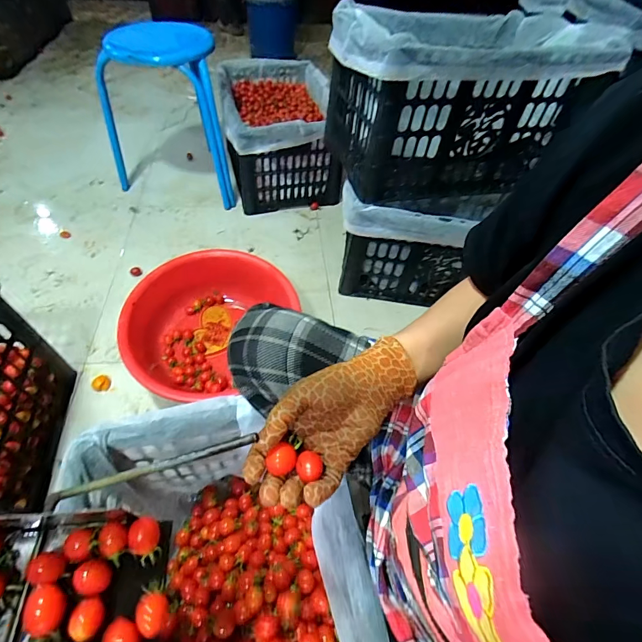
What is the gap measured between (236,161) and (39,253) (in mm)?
634

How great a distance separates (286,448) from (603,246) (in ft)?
0.805

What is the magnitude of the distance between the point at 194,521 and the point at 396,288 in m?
0.703

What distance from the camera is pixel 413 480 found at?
0.303 meters

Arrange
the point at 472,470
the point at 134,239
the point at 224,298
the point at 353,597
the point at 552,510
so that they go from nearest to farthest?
the point at 552,510 < the point at 472,470 < the point at 353,597 < the point at 224,298 < the point at 134,239

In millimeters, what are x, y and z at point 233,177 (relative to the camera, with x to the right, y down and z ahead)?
(-280, -457, 1122)

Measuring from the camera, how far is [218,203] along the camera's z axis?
1.176 metres

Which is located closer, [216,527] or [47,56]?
[216,527]

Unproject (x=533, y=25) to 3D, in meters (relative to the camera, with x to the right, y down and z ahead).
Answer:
(0.477, -0.672, 0.833)

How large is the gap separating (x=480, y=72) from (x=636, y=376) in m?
0.669

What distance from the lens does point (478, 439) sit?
0.215 metres

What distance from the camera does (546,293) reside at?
0.705 feet

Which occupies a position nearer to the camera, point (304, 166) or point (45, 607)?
point (45, 607)

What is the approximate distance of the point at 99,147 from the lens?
1316 mm

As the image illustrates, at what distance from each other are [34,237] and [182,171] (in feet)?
1.708

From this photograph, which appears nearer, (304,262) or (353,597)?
(353,597)

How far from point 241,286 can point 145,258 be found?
374 millimetres

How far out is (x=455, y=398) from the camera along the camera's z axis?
25.2 cm

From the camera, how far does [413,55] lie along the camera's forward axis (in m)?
0.585

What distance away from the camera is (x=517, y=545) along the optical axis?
16.4cm

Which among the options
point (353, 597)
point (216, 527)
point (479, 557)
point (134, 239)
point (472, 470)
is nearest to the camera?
point (479, 557)

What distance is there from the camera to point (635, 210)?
0.588 feet

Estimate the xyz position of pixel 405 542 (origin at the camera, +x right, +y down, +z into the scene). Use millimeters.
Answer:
(75, 198, 337)
